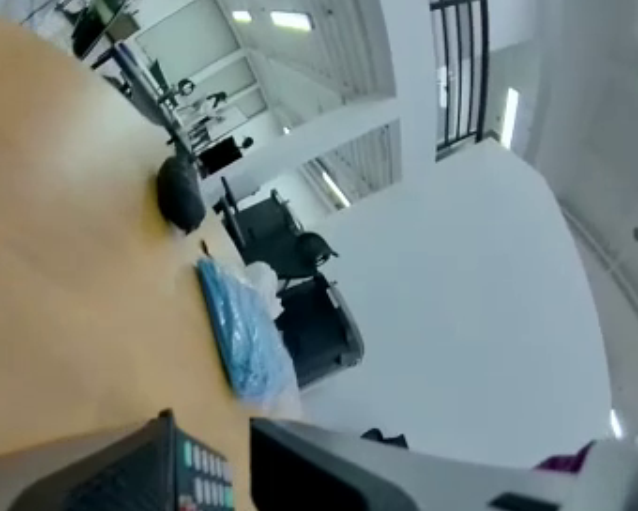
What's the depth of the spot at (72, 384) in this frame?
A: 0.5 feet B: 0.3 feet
B
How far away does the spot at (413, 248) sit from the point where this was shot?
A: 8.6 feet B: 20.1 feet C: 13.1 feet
A
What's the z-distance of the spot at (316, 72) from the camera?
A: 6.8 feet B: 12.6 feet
B
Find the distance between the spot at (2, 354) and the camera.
0.2 feet
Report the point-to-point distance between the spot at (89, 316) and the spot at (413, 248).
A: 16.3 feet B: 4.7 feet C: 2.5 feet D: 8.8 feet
D
